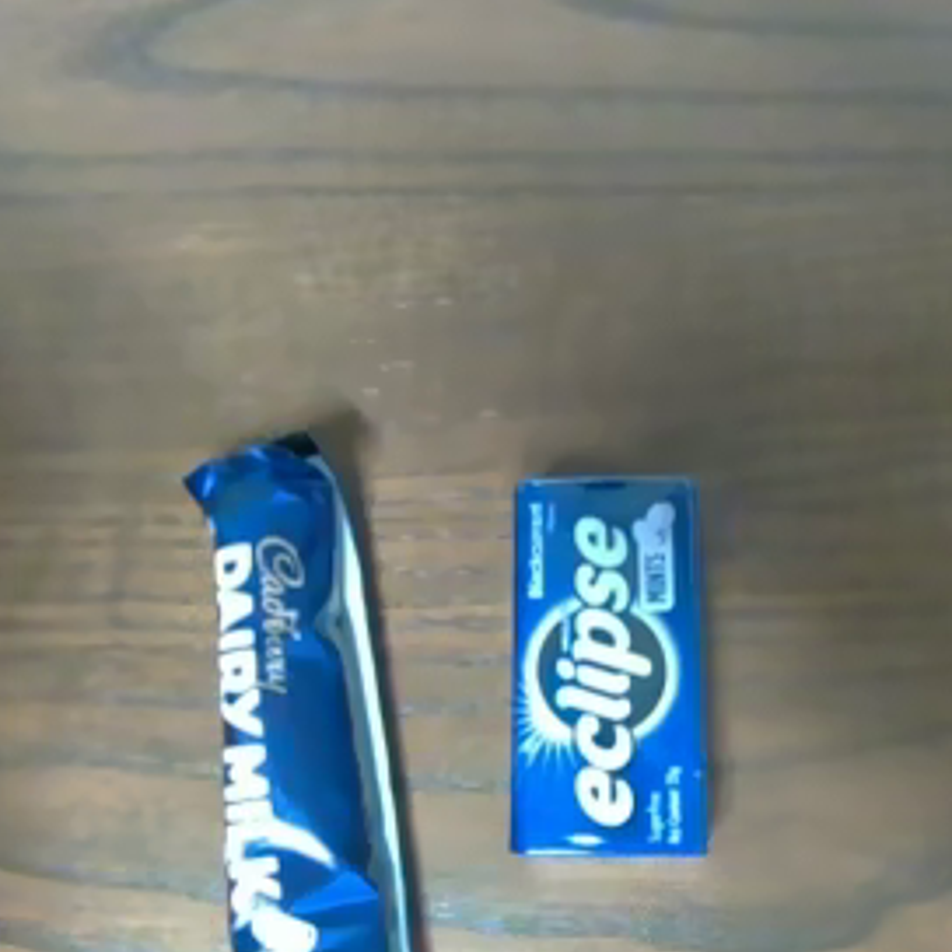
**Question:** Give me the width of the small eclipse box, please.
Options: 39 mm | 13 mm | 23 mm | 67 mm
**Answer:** 39 mm

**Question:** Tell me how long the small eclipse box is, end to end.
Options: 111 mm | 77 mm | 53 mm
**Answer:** 77 mm

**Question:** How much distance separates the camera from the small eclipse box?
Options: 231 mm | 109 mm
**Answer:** 231 mm

